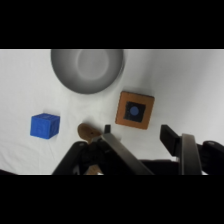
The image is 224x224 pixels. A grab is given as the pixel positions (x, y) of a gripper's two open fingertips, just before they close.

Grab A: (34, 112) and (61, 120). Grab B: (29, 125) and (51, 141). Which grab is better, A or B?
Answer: A

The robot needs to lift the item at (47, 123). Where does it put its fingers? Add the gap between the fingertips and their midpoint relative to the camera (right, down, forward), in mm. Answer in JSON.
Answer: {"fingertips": [[37, 113], [58, 134]], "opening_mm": 89, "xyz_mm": [-195, 33, 365]}

